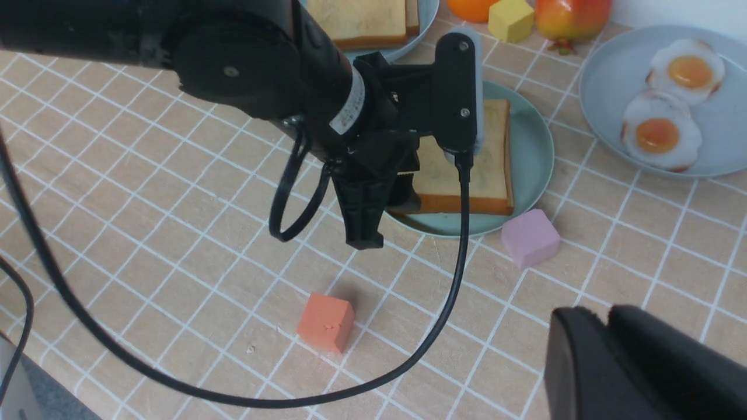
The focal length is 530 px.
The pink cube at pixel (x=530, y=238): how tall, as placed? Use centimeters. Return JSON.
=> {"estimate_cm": 3.5}
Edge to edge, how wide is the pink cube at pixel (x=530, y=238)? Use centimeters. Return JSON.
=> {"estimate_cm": 4.4}
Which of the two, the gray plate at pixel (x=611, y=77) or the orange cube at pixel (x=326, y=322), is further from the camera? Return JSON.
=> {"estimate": "gray plate"}
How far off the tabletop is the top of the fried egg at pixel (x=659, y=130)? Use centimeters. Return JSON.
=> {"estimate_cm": 1.6}
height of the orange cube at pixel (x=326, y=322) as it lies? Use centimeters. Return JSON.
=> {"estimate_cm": 3.5}
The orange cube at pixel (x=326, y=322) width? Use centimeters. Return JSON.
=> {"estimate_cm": 4.3}
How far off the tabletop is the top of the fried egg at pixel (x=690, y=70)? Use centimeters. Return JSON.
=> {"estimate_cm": 1.6}
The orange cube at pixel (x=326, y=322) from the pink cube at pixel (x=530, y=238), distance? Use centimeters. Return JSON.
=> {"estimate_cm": 18.4}
